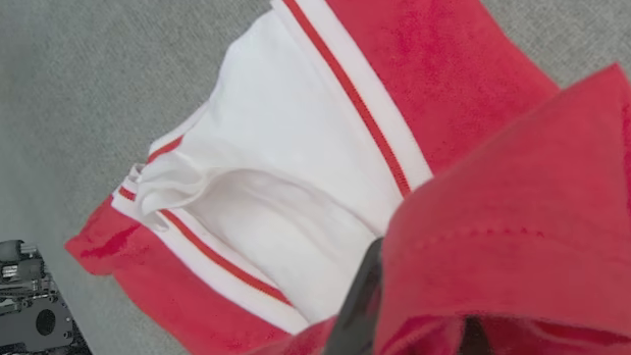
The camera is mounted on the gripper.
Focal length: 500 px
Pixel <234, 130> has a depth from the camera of 0.194 meters.
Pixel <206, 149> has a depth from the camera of 0.199 meters.
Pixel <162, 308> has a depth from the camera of 0.219 meters.
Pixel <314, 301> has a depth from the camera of 0.174 meters.
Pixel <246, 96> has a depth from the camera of 0.193 meters.
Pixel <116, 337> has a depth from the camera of 0.247 meters.
